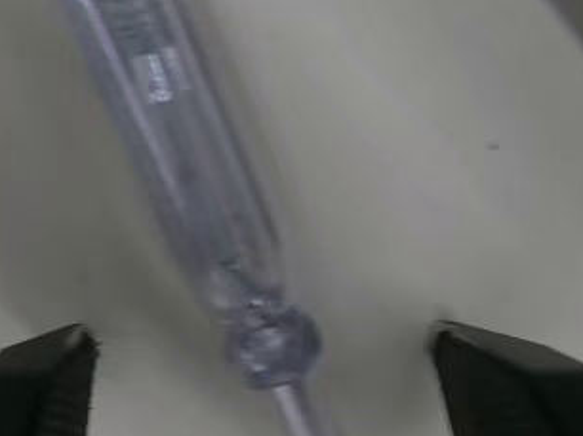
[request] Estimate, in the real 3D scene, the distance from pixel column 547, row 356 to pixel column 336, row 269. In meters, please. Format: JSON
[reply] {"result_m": 0.027}
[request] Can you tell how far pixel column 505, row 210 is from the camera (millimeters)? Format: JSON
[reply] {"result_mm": 95}
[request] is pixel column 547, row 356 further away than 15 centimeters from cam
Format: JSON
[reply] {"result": false}
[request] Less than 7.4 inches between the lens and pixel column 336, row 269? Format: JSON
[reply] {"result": true}
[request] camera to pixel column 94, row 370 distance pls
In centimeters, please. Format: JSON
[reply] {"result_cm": 9.7}
